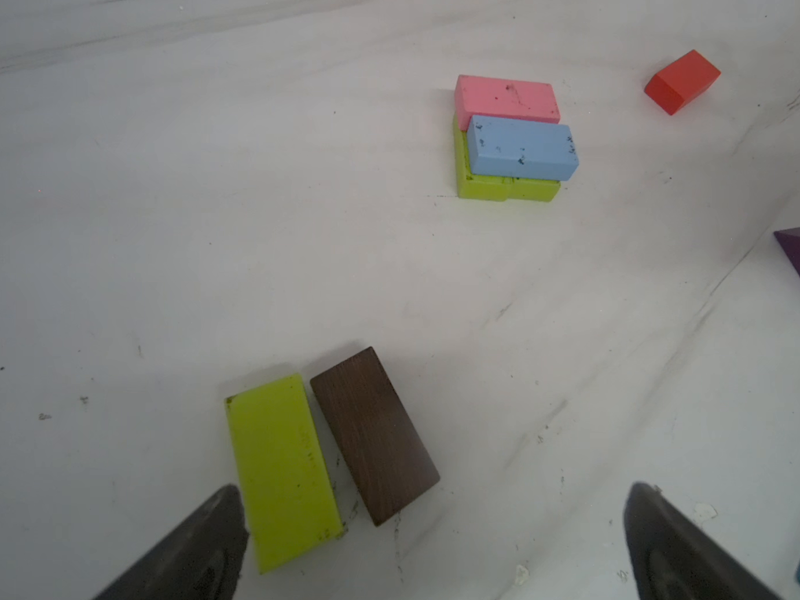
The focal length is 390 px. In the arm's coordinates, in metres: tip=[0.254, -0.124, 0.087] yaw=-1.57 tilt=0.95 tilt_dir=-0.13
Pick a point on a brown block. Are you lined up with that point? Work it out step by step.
Brown block: pixel (373, 431)
Spot straight below the gripper: (403, 507)
Offset right in the picture ≈ -0.013 m
Offset up in the picture ≈ 0.025 m
Picture right, in the arm's axes = (cos(yaw), sin(yaw)) = (cos(-1.57), sin(-1.57)) = (0.001, -1.000)
Picture up, in the arm's axes = (-sin(yaw), cos(yaw)) = (1.000, 0.001)
Move = offset right × picture right + offset up × picture up = -0.013 × (0.001, -1.000) + 0.025 × (1.000, 0.001) = (0.025, 0.013) m
Target = tip + move = (0.254, -0.124) + (0.025, 0.013) = (0.279, -0.111) m
Distance to move = √(0.025² + 0.013²) = 0.028 m
Lined up (within 0.02 m)? 0.028 ≥ 0.02, so no
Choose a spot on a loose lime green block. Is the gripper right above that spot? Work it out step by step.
Loose lime green block: pixel (279, 465)
Spot straight below the gripper: (403, 507)
Offset right in the picture ≈ -0.048 m
Offset up in the picture ≈ 0.013 m
Picture right, in the arm's axes = (cos(yaw), sin(yaw)) = (cos(-1.57), sin(-1.57)) = (0.001, -1.000)
Picture up, in the arm's axes = (-sin(yaw), cos(yaw)) = (1.000, 0.001)
Move = offset right × picture right + offset up × picture up = -0.048 × (0.001, -1.000) + 0.013 × (1.000, 0.001) = (0.013, 0.048) m
Target = tip + move = (0.254, -0.124) + (0.013, 0.048) = (0.267, -0.076) m
Distance to move = √(0.013² + 0.048²) = 0.050 m
Lined up (within 0.02 m)? 0.050 ≥ 0.02, so no
